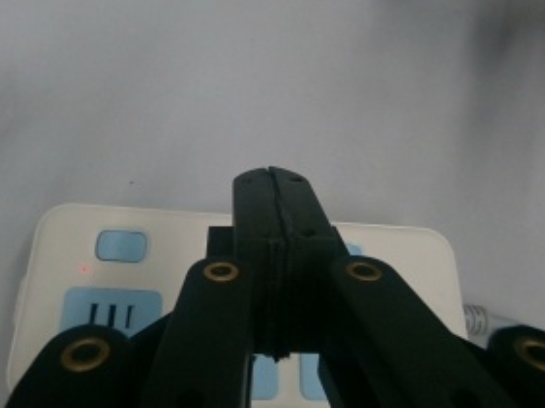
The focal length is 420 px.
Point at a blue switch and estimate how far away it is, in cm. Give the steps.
Position in the image: (120, 246)
Edge pixels: (95, 246), (145, 246)
Span in the image = 145 - 95 = 50 px
Physical span: about 1.9 cm
Distance = focal length * physical span / span in the image = 420 * 1.9 / 50 = 16.0 cm
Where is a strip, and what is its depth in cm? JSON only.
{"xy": [111, 279], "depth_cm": 15.3}
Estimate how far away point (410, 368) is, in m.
0.048
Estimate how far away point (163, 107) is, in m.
0.214
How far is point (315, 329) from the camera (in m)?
0.075
